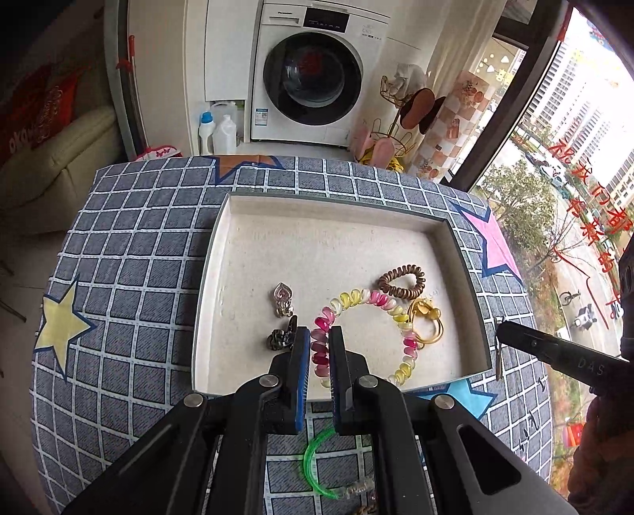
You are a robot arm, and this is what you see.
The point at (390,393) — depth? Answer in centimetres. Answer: 6.9cm.
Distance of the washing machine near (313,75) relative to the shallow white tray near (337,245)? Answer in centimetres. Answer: The distance is about 102.3cm.
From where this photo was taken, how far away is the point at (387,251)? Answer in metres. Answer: About 0.291m from the camera.
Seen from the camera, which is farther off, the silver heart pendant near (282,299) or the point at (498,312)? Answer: The point at (498,312) is further.
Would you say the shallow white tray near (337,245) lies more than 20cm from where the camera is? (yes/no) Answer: yes
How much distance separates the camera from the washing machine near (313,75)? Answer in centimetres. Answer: The depth is 84.6cm.
